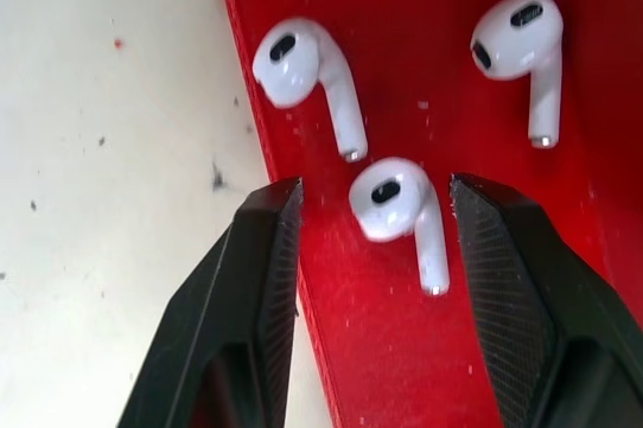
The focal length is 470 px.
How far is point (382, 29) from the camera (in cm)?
11.1
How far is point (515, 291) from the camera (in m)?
0.068
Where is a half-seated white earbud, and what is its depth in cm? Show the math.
Pixel: (298, 56)
Opposite edges: (272, 30), (365, 154)
Apparent size = sqrt((365 - 272)^2 + (154 - 30)^2) = 155 px
Physical size ≈ 3.4 cm
Depth = focal length * physical size / apparent size = 470 * 3.4 / 155 = 10.3 cm
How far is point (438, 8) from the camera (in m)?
0.111
